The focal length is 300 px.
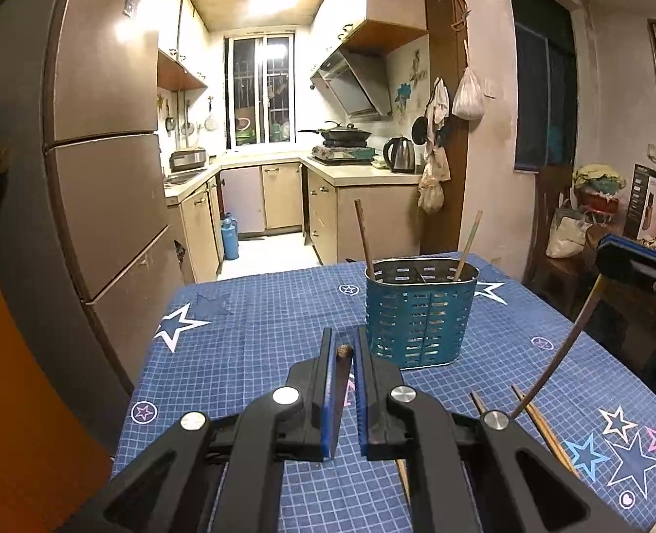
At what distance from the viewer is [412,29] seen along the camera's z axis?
121.2 cm

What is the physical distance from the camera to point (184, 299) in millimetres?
595

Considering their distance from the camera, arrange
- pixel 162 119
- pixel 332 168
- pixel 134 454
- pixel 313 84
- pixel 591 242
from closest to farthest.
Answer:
pixel 134 454 → pixel 591 242 → pixel 332 168 → pixel 162 119 → pixel 313 84

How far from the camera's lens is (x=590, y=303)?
121mm

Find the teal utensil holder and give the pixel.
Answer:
(421, 314)

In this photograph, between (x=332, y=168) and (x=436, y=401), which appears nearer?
(x=436, y=401)

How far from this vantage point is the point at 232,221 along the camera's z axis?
2.635m

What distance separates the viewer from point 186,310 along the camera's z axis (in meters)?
0.559

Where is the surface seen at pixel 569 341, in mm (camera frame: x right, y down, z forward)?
(150, 47, 137)

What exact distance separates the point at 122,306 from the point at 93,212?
0.249 m

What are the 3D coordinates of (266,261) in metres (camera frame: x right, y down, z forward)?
(-0.520, -0.039, 2.495)

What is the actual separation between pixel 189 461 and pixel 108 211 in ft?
2.512

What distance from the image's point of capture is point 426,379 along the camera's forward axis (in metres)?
0.376

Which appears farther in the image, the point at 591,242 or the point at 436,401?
the point at 591,242

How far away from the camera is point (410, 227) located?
1674 mm

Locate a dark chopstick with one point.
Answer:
[342,382]

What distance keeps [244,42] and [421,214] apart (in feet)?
9.211

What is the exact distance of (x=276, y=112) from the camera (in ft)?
9.958

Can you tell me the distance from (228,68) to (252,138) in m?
0.905
